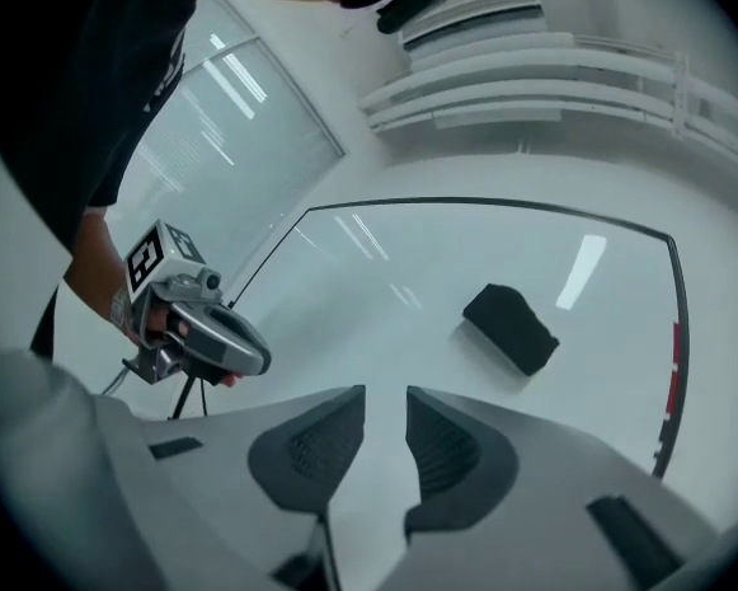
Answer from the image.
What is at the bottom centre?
A pair of gripper jaws
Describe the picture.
A fisheye view past two gripper jaws shows a dark block-like object on a shiny white surface, with a person holding a grey device on the left.
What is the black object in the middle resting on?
The black object is resting on a glossy white surface with a dark edge.
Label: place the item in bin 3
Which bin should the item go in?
The item should go in bin 3.
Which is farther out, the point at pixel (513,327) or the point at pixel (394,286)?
point at pixel (394,286)
